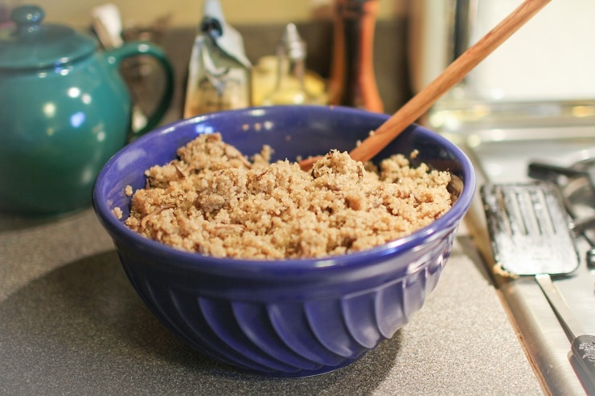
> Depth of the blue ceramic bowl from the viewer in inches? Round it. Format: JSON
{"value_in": 22}
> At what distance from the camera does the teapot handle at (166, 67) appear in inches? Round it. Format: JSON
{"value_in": 35}
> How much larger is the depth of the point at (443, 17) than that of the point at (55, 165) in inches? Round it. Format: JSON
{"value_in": 6}
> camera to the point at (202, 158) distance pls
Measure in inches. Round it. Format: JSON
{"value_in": 28}
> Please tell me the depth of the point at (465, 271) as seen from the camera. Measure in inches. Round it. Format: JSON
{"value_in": 30}
